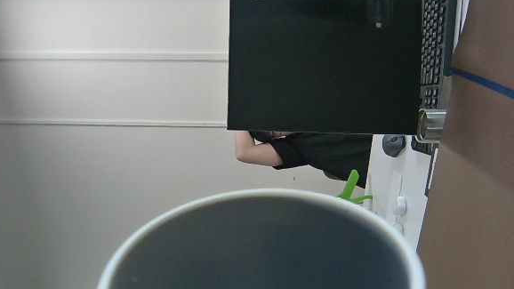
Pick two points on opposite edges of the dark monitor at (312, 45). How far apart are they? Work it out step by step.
True size ≈ 31.1 cm
Edges: (229, 44), (419, 48)
Apparent size = √((419 - 229)² + (48 - 44)²) = 190 px
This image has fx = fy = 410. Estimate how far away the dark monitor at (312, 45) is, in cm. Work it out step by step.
Depth = focal length · true size / apparent size = 410 · 31.1 / 190 = 67.1 cm
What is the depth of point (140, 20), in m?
2.49
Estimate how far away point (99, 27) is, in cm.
251.8
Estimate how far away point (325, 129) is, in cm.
68.0
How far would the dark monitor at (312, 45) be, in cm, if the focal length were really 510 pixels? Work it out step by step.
Depth = focal length · true size / apparent size = 510 · 31.1 / 190 = 83.5 cm
